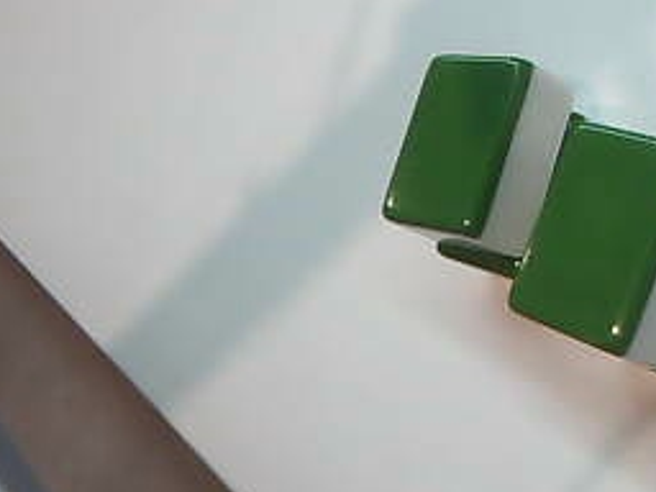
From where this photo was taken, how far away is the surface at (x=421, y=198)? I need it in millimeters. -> 272 mm.
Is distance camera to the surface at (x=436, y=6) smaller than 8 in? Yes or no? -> No.
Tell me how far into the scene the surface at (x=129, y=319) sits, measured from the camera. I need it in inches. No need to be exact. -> 18 in.
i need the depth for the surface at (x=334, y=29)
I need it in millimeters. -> 399 mm.
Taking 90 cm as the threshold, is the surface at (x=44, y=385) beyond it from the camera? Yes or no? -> Yes.
